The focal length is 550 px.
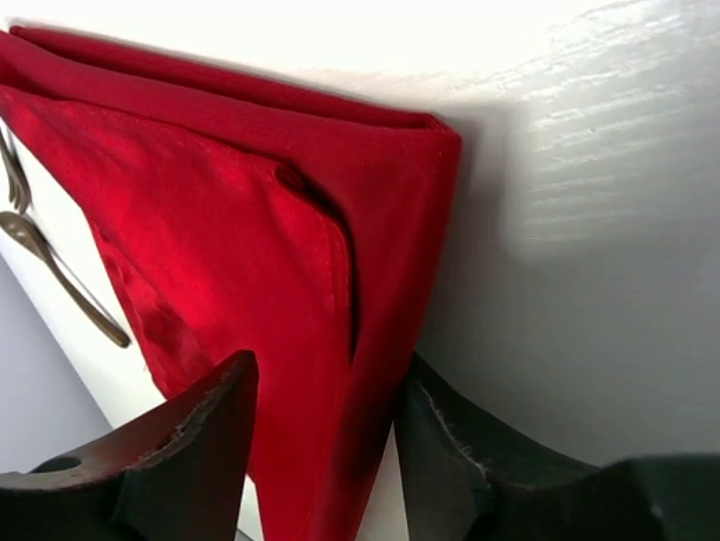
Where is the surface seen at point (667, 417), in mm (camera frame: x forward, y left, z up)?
(100, -56, -27)

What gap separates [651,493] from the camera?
33 mm

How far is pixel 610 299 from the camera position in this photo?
0.315 ft

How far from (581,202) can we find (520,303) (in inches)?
1.08

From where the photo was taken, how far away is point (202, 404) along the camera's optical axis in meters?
0.099

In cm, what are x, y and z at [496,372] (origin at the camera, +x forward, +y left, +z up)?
(12.6, -3.1, -2.3)

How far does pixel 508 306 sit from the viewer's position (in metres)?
0.113

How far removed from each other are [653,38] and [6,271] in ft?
2.550

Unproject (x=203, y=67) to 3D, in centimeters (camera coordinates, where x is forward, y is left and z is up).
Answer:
(14.3, 4.1, 5.3)

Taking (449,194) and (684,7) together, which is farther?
(449,194)

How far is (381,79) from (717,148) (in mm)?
58

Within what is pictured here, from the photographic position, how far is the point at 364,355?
125 millimetres

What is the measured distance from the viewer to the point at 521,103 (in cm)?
8.9

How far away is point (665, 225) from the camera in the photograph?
8.4cm

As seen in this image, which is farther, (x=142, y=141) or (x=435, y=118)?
(x=142, y=141)

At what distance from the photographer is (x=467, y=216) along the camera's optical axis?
10.8 centimetres

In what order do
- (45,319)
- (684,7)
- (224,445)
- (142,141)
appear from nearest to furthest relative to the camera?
(684,7) < (224,445) < (142,141) < (45,319)

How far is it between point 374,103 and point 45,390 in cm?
75.4

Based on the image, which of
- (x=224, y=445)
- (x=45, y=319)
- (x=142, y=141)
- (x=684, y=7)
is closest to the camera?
(x=684, y=7)

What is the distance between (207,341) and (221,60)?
4.23 inches

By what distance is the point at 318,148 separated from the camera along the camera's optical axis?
11.9 centimetres

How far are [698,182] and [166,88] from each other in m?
0.133

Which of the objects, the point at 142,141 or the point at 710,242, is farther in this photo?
the point at 142,141
